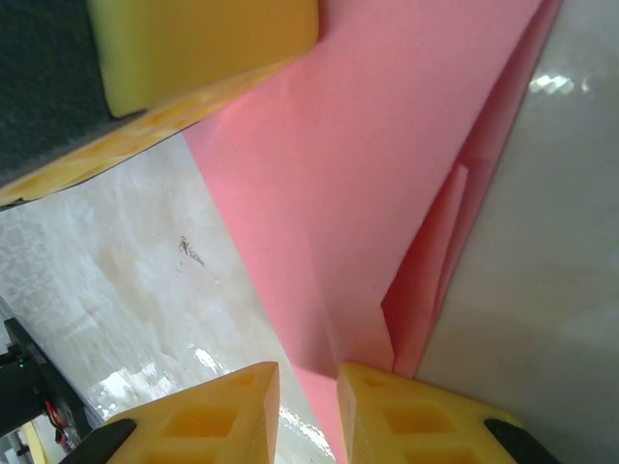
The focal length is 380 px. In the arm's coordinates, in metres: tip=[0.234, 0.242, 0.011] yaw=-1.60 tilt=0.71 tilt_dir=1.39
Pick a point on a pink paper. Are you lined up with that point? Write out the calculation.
Pink paper: at (325, 166)
Spot straight below the gripper: (321, 372)
Offset right in the picture ≈ 0.002 m
Offset up in the picture ≈ 0.053 m
Picture right, in the arm's axes = (cos(yaw), sin(yaw)) = (cos(-1.60), sin(-1.60)) = (-0.029, -1.000)
Picture up, in the arm's axes = (-sin(yaw), cos(yaw)) = (1.000, -0.029)
Move = offset right · picture right + offset up · picture up = 0.002 · (-0.029, -1.000) + 0.053 · (1.000, -0.029) = (0.053, -0.004) m
New position = tip + move = (0.234, 0.242) + (0.053, -0.004) = (0.287, 0.238) m
Distance to move = √(0.053² + (-0.004)²) = 0.053 m
Lined up (within 0.02 m)? 0.053 ≥ 0.02, so no
